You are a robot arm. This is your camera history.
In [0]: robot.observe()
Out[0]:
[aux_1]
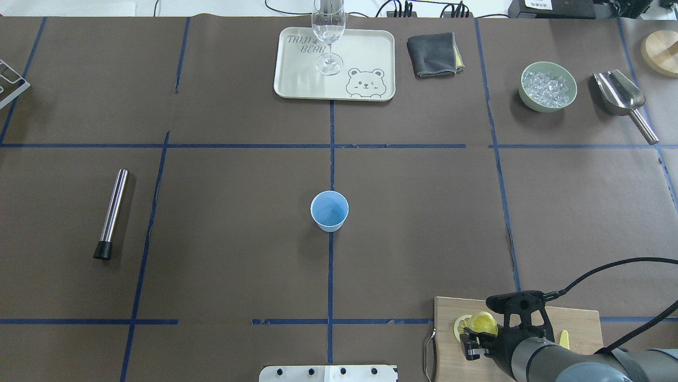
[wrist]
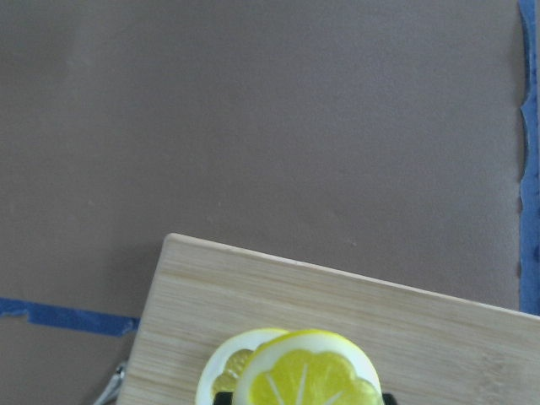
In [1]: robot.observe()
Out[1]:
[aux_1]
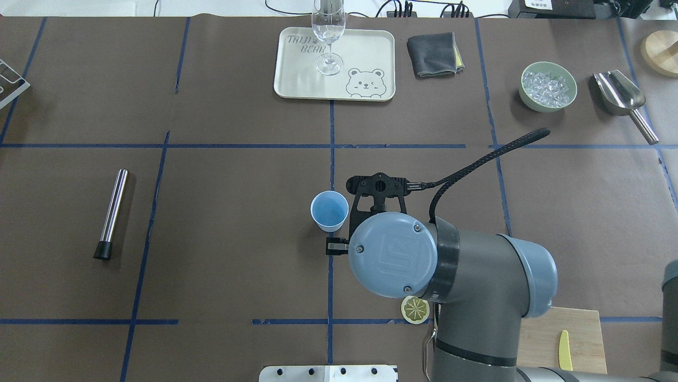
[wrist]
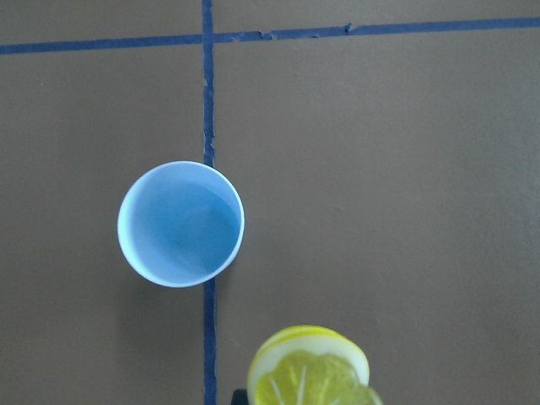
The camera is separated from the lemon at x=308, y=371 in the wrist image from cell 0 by 12.5 cm.
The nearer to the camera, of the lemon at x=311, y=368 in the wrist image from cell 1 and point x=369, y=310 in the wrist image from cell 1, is the lemon at x=311, y=368 in the wrist image from cell 1.
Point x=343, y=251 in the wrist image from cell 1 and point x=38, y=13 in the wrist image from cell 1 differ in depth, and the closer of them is point x=343, y=251 in the wrist image from cell 1.
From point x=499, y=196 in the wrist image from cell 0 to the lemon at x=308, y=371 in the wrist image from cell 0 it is 14.7 cm.
